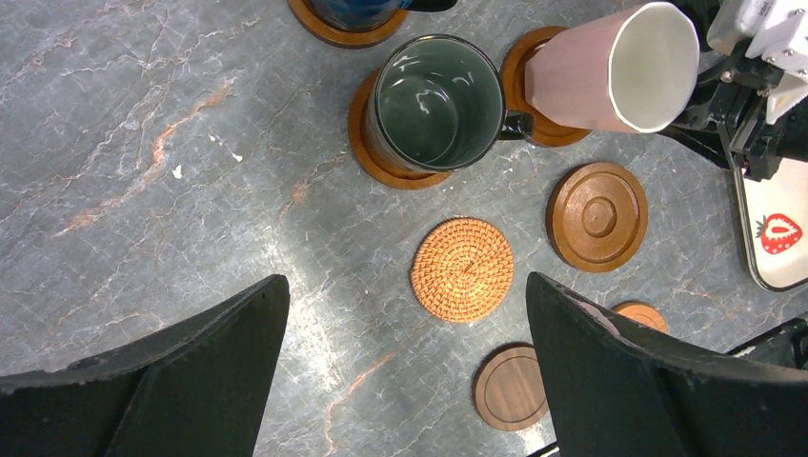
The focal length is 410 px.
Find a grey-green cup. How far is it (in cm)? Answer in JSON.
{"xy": [438, 118], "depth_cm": 35.6}
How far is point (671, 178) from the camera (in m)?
0.430
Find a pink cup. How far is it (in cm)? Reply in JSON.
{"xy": [581, 76], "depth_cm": 29.1}
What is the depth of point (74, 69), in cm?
30.6
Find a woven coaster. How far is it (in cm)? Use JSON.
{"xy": [461, 276], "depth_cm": 38.3}
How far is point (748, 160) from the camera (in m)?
0.268
